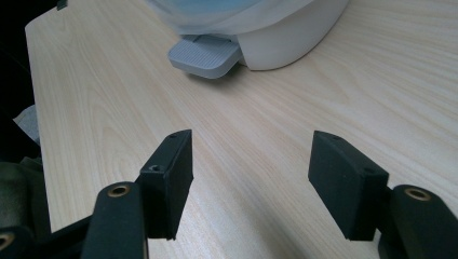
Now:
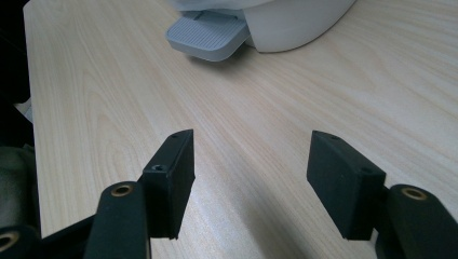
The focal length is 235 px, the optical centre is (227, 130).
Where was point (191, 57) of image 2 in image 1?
[189, 75]
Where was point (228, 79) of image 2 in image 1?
[223, 94]
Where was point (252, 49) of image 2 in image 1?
[244, 67]
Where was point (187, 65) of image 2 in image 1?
[186, 81]
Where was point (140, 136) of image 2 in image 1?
[145, 145]
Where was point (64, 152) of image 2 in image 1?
[71, 162]
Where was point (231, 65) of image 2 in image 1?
[226, 81]
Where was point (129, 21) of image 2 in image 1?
[130, 41]
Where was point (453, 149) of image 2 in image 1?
[411, 150]
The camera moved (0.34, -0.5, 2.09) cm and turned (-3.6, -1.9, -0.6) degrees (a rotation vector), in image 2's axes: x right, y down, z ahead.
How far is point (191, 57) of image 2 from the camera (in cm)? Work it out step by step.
In image 1: (189, 75)
Lens distortion: small
Without the rotation = (189, 75) rotated by (3.6, 1.9, 0.6) degrees = (197, 59)
Disparity in x = 197 − 191 = 6 px, too small to triangulate
Depth by eye ≈ 21.2 cm
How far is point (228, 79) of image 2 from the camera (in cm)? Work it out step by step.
In image 1: (223, 94)
Lens distortion: small
Without the rotation = (223, 94) rotated by (3.6, 1.9, 0.6) degrees = (231, 79)
Disparity in x = 231 − 228 = 3 px, too small to triangulate
Depth by eye ≈ 18.4 cm
